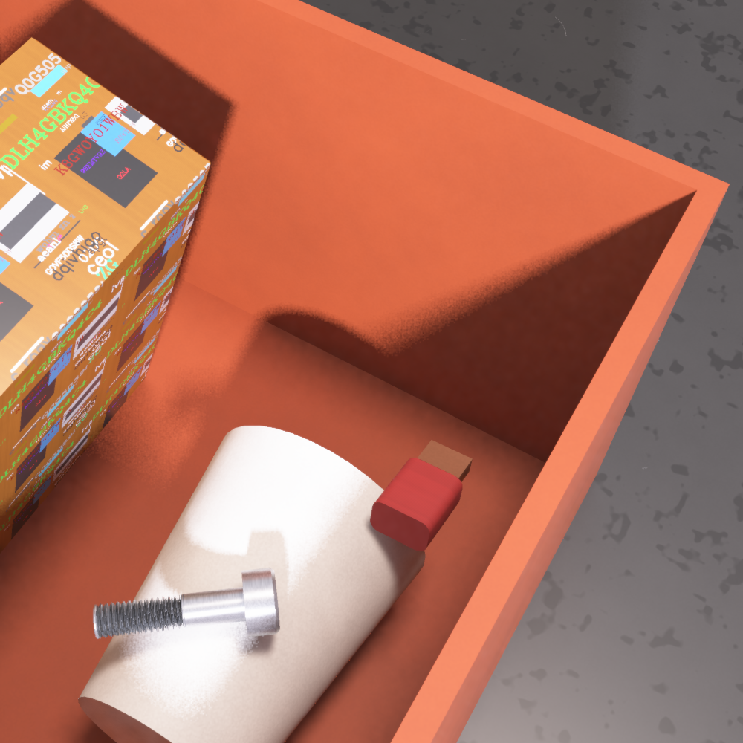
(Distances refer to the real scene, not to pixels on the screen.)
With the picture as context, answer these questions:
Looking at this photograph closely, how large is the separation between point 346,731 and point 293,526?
0.089 metres

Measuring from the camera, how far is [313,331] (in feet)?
1.558

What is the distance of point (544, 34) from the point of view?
603 millimetres

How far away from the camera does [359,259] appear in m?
0.421

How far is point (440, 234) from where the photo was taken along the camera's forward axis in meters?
0.386

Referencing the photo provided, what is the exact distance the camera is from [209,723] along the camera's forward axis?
329mm

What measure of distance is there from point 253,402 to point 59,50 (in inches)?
5.99

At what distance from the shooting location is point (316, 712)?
0.399 meters

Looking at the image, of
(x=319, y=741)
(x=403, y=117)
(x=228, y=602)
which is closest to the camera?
(x=228, y=602)

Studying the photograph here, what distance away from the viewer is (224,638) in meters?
0.336

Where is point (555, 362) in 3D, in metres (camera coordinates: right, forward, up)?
(0.065, 0.406, 0.003)

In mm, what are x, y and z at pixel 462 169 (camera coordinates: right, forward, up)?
(28, 357, 63)

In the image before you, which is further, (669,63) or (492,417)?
(669,63)

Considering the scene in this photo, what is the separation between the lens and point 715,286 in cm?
51.6

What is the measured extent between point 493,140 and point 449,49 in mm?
269

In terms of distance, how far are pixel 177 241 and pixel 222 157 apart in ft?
0.221

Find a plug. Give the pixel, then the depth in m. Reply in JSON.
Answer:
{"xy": [421, 496], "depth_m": 0.352}

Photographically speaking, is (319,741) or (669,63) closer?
(319,741)
